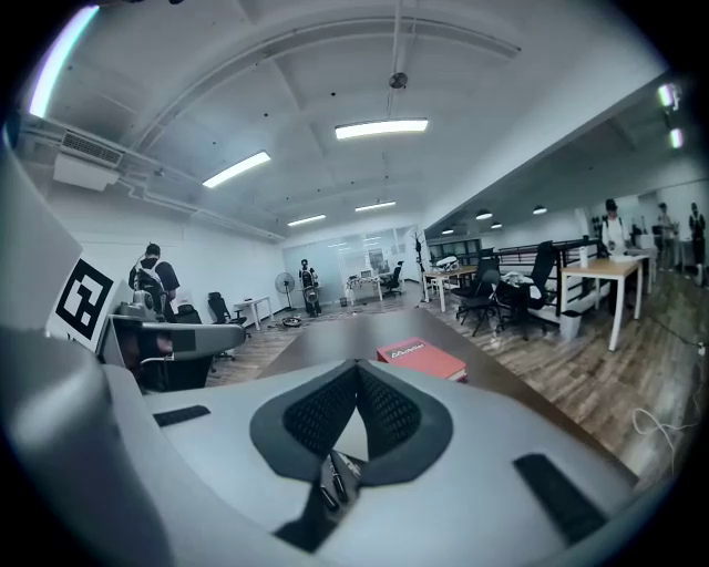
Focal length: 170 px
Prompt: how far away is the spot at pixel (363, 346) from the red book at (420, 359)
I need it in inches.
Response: about 11.8 inches

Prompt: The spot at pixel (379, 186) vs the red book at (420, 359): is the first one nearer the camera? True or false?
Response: false

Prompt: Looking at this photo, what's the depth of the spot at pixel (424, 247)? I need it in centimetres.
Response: about 522.9 centimetres

